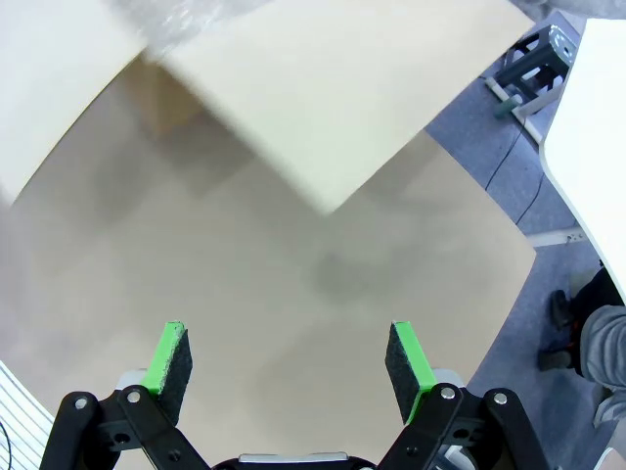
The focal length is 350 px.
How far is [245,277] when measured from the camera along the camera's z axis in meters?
0.384

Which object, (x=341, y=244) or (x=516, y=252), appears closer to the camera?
(x=341, y=244)

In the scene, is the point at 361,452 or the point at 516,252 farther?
the point at 516,252

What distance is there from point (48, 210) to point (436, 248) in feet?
1.596

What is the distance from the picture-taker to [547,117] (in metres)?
1.661

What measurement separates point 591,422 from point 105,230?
2.678m

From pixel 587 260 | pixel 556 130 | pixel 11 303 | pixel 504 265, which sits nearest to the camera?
pixel 11 303

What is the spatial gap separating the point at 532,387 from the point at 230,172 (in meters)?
1.826

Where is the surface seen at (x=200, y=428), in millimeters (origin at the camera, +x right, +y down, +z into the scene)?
(-131, 215, 354)

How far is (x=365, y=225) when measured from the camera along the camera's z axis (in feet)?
1.381

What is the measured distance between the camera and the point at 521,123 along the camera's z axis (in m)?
1.611

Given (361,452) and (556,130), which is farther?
(556,130)

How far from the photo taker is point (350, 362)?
0.401m

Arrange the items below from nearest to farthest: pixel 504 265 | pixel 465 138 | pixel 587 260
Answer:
pixel 504 265
pixel 465 138
pixel 587 260

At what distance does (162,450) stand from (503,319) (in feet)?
1.634

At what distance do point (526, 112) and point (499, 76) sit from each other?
244 millimetres

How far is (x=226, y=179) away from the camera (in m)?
0.388

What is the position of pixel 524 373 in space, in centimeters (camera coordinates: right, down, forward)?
(105.5, 65.6, 146.1)

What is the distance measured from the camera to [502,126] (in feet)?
5.205

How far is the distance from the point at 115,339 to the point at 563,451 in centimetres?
241.1

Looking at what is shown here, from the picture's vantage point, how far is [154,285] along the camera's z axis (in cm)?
35.9

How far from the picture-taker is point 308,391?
0.387 m

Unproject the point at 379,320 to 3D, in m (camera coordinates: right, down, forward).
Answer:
(0.079, 0.095, 0.414)
